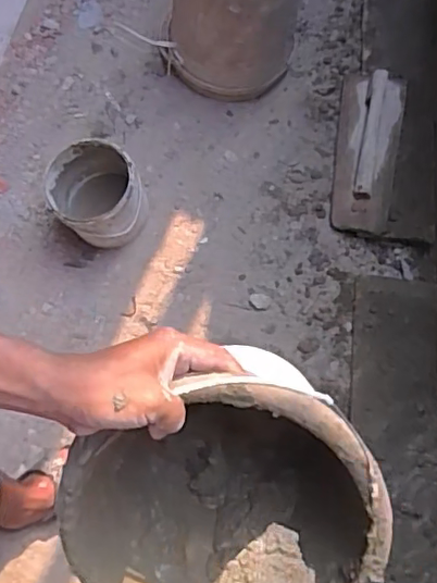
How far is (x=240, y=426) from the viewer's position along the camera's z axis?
0.623 meters

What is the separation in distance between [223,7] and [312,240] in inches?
20.07

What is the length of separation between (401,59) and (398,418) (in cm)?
77.5

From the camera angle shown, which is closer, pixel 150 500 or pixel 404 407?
pixel 150 500

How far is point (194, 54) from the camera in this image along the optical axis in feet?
4.238

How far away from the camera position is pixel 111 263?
1.314 meters

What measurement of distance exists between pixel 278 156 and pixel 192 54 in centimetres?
29.3

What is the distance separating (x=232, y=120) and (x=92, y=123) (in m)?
0.324

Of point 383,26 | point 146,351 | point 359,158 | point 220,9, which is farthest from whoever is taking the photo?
point 383,26

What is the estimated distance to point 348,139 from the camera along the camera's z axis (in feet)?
4.418

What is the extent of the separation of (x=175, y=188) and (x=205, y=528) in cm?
88.2

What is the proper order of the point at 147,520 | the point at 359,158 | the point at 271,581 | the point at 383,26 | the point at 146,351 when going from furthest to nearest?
the point at 383,26 → the point at 359,158 → the point at 147,520 → the point at 146,351 → the point at 271,581

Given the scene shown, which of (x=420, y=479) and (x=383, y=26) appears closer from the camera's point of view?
(x=420, y=479)

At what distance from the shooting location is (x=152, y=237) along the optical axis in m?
1.327

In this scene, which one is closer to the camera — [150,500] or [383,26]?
[150,500]

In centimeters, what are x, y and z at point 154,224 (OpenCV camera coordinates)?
(-13.8, -14.6, 133.2)

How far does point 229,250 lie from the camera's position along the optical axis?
4.312 feet

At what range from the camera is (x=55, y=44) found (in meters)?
1.453

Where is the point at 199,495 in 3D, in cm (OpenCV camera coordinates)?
(-1.8, 19.5, 61.8)

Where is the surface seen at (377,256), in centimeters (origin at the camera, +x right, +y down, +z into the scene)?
(34.6, -7.8, 132.9)

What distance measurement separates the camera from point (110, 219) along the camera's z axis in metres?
1.165

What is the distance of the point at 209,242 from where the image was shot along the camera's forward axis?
131.4 centimetres

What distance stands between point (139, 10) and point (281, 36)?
39.8cm
